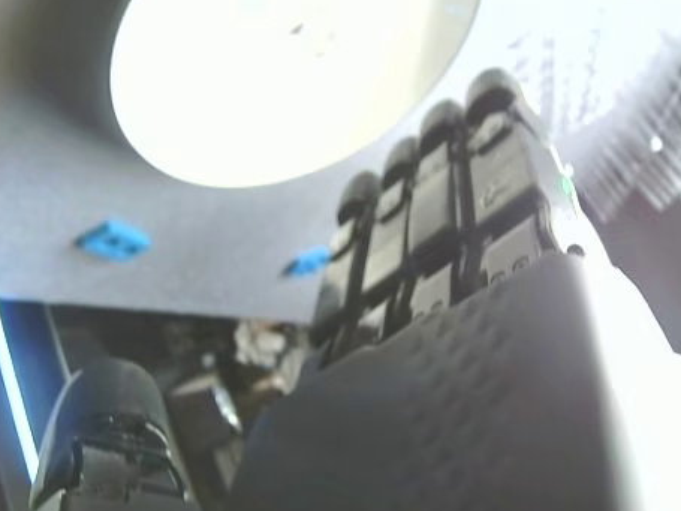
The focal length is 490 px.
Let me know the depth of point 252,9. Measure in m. I'd say 0.229 metres.
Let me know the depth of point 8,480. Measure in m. I'd say 0.484 metres.
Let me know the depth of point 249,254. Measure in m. I'd say 0.469 metres.
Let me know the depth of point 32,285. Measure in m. I'd say 0.349 metres.
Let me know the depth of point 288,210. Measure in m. I'd say 0.425 metres.
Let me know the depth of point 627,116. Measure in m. I'd say 0.618 metres.
